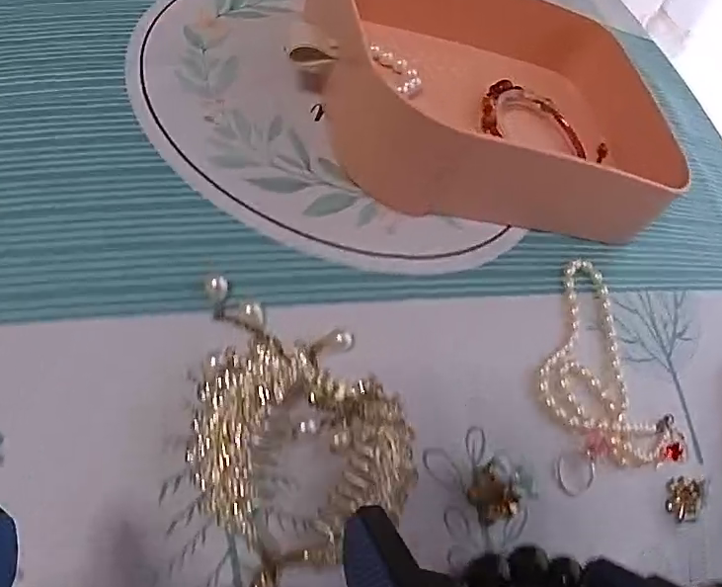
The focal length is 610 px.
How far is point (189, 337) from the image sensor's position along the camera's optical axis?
0.184 m

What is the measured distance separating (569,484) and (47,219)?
20.9 cm

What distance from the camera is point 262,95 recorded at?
0.813ft

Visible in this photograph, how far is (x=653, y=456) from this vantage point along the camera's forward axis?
22.7 centimetres

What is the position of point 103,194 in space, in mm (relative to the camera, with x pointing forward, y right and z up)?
(198, -89, 36)

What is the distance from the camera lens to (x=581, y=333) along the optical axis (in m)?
0.245

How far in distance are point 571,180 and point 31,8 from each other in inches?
9.93

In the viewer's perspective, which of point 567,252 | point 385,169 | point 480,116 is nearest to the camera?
point 385,169

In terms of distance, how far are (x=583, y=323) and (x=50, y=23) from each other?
0.883 feet

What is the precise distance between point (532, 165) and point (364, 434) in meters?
0.118

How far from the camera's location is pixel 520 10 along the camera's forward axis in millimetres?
301

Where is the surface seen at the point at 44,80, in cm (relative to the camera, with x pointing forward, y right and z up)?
(21.5, -12.4, 9.2)

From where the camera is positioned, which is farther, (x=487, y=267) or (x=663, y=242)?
(x=663, y=242)

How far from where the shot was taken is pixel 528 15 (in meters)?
0.304

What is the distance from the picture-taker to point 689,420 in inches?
9.84

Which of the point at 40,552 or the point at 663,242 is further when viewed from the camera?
the point at 663,242

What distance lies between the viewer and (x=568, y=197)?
0.243 meters

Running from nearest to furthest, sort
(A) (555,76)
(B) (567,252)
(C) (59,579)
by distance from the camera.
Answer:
(C) (59,579) < (B) (567,252) < (A) (555,76)

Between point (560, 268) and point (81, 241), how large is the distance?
0.195 m

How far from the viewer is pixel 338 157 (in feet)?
0.792

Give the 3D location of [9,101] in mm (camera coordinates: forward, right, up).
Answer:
(205, -134, 81)

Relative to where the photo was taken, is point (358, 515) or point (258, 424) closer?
point (358, 515)

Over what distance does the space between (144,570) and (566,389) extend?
0.165m
